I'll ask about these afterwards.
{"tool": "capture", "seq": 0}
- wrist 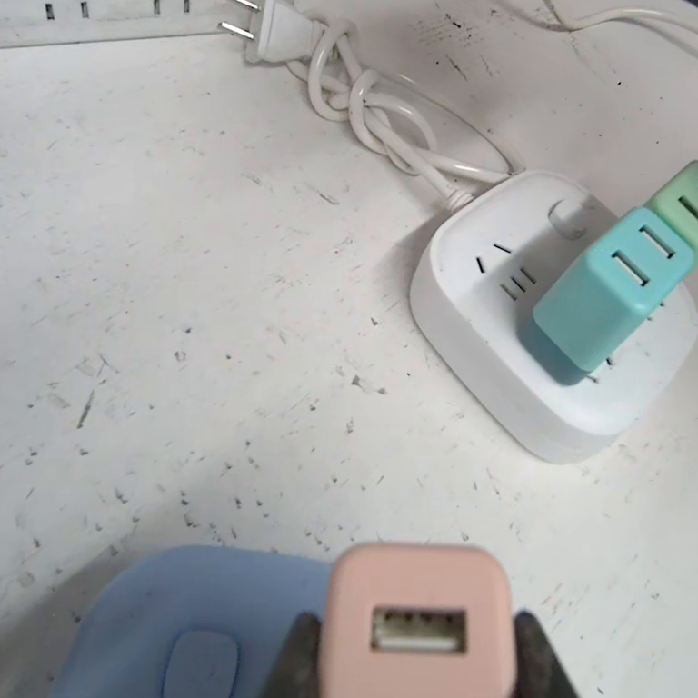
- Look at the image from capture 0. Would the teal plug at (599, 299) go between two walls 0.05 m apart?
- yes
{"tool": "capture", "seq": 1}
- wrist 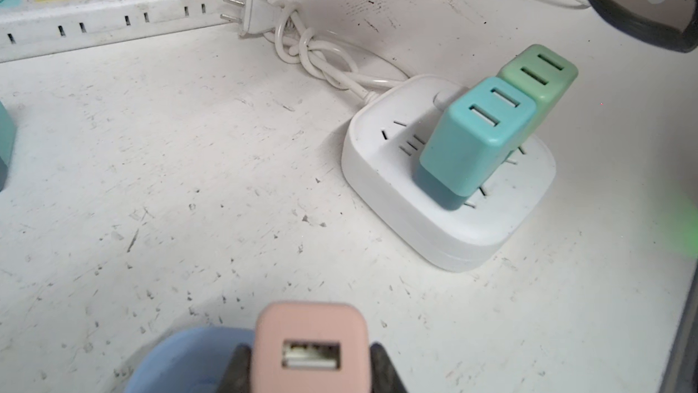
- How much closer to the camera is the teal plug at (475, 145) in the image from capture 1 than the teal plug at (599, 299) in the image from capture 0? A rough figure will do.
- 0.03 m
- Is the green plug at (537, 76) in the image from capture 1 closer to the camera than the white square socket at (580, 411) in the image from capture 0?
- yes
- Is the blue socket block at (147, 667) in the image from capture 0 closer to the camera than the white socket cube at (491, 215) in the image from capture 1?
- yes
